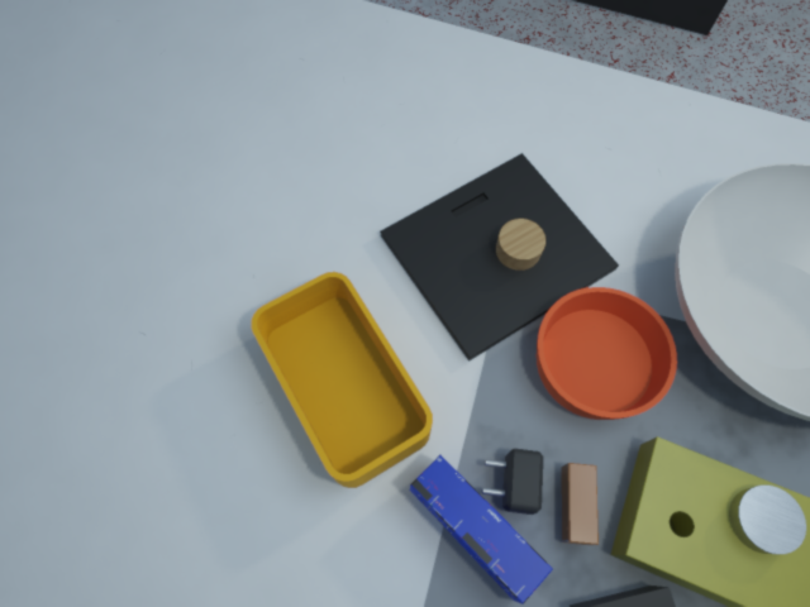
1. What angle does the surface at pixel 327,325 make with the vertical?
90 deg
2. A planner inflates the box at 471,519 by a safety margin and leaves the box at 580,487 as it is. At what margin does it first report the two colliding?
22 millimetres
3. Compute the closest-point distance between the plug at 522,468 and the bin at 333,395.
41 millimetres
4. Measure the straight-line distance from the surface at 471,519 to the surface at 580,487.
79 millimetres
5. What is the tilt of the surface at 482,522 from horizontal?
0 deg
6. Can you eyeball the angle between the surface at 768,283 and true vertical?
90 deg
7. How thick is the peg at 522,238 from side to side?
36 millimetres
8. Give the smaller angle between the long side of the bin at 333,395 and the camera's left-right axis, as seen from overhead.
59 deg
